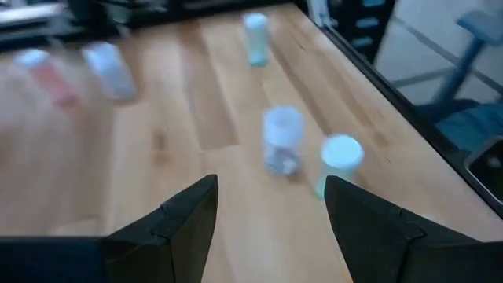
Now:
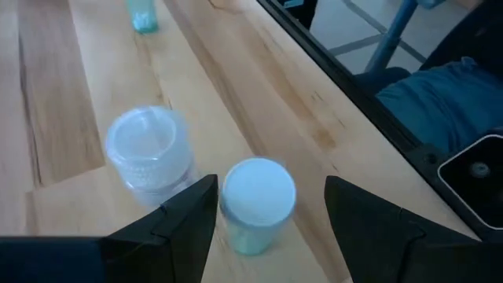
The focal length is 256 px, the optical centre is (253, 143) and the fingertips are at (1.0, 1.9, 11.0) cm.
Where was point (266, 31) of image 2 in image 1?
[340, 66]
